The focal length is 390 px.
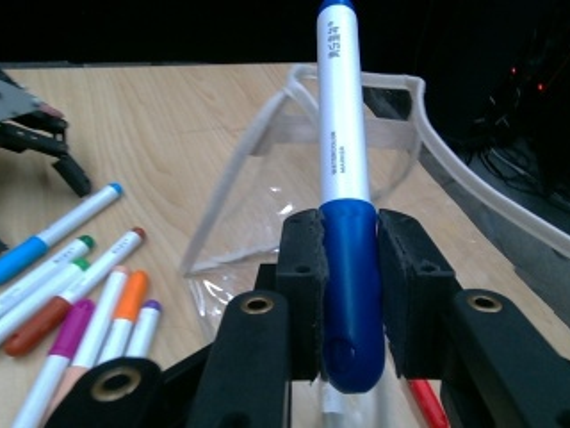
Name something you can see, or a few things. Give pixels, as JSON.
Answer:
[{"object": "dark blue marker", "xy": [344, 222]}]

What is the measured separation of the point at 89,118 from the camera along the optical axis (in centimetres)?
47.3

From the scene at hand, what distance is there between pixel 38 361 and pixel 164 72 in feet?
1.362

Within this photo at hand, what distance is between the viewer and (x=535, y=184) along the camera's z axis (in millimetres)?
1763

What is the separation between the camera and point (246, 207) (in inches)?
16.90

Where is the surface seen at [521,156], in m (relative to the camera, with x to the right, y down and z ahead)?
(1.220, -0.300, 1.902)

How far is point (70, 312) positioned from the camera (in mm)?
305

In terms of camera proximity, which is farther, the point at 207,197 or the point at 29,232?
the point at 207,197

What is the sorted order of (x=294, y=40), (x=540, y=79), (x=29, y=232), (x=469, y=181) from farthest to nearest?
(x=540, y=79) > (x=294, y=40) > (x=29, y=232) > (x=469, y=181)

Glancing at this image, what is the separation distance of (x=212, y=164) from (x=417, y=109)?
270 millimetres

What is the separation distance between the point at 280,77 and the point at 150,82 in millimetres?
199

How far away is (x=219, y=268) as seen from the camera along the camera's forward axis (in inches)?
14.59

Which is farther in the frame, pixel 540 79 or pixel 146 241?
pixel 540 79

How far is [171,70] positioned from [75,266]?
0.351 metres

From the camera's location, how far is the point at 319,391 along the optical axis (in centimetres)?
31.4

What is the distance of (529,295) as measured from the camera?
16.95 inches

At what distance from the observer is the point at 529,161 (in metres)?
1.861

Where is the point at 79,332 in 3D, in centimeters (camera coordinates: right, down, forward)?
(-15.1, 8.8, 29.8)
